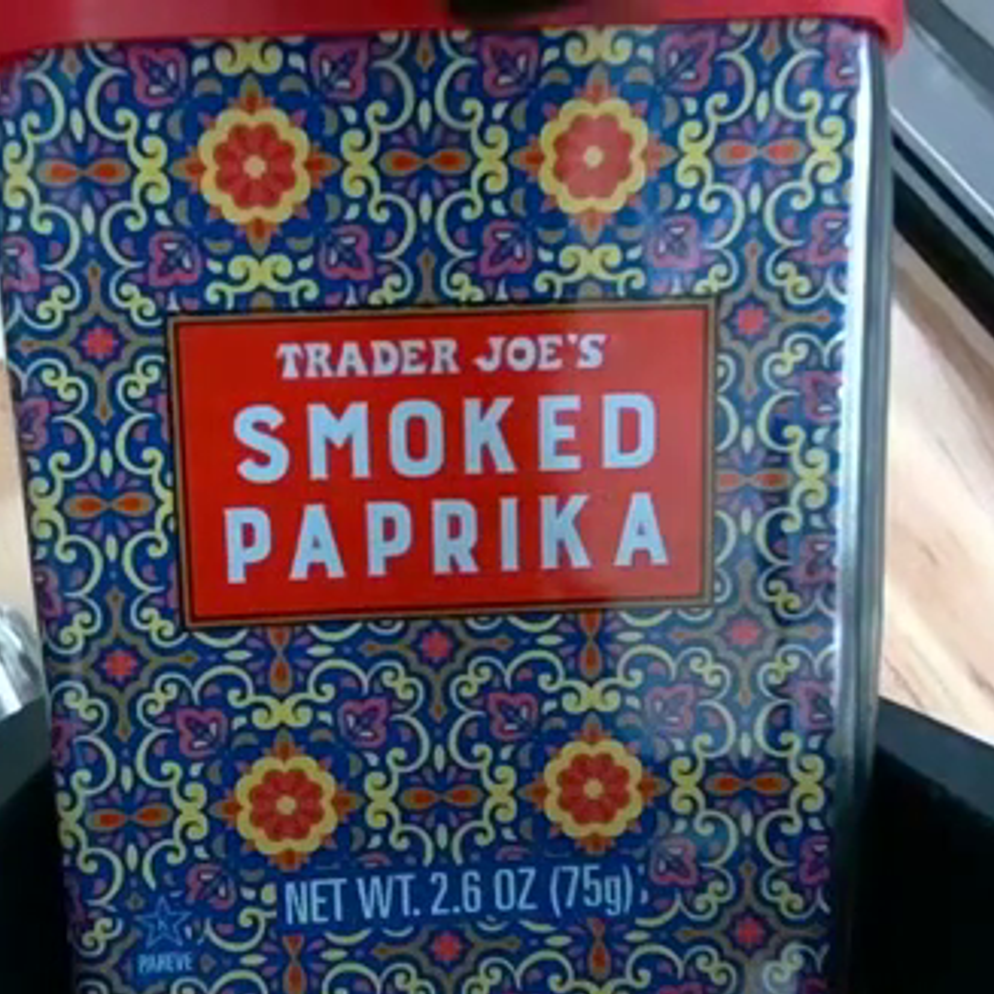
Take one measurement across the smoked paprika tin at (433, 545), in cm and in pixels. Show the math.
Actual size ≈ 5.7 cm
Edge pixels: (34, 545), (876, 545)
Size in pixels = 876 − 34 = 842 px
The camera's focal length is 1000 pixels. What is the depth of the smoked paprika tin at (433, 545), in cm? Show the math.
Distance = focal length × actual size / size in pixels = 1000 × 5.7 / 842 = 6.8 cm
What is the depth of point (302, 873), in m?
0.067
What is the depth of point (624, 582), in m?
0.066
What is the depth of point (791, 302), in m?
0.064
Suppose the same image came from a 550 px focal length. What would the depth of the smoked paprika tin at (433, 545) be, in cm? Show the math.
Distance = focal length × actual size / size in pixels = 550 × 5.7 / 842 = 3.7 cm
